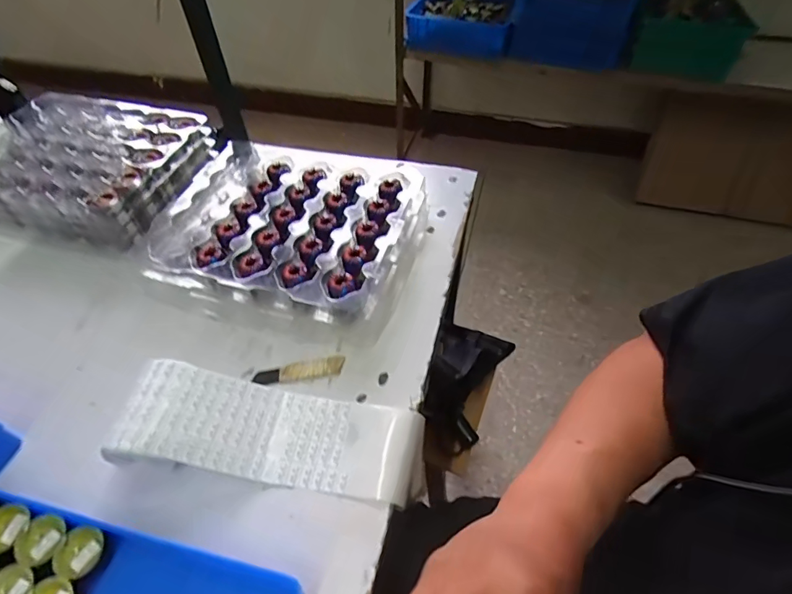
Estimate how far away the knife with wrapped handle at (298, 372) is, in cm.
46.3
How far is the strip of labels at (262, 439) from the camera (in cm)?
40.5
